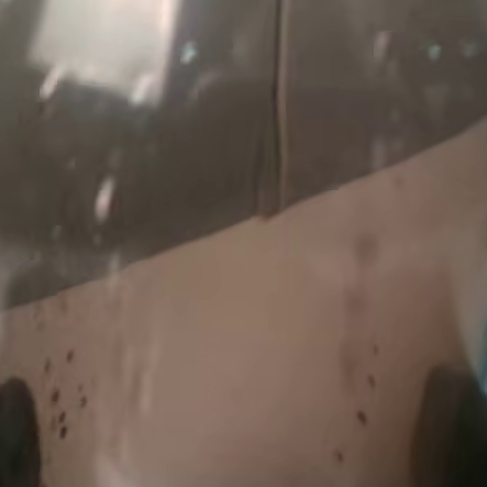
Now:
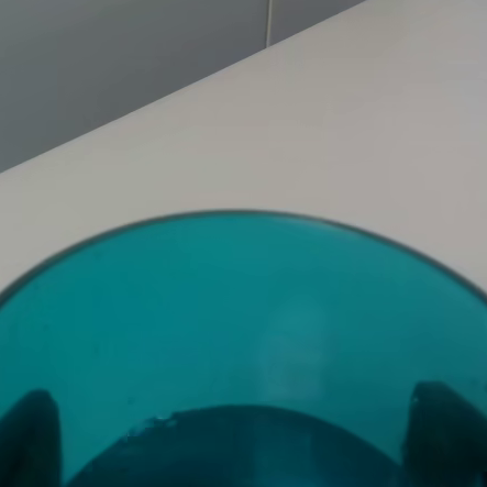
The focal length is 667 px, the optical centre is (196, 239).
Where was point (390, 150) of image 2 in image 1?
out of view
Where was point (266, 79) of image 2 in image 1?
out of view
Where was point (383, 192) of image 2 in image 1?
out of view
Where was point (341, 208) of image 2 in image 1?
out of view
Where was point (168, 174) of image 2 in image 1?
out of view
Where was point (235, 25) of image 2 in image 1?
out of view
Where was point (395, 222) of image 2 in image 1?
out of view
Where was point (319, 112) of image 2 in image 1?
out of view
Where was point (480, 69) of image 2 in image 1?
out of view
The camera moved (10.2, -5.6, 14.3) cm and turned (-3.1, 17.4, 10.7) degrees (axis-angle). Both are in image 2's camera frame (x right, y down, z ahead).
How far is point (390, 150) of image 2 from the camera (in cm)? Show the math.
Match in image 1: out of view, so can't triangulate
Depth: about 32.8 cm
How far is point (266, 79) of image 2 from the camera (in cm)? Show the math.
Match in image 1: out of view, so can't triangulate
Depth: about 39.6 cm
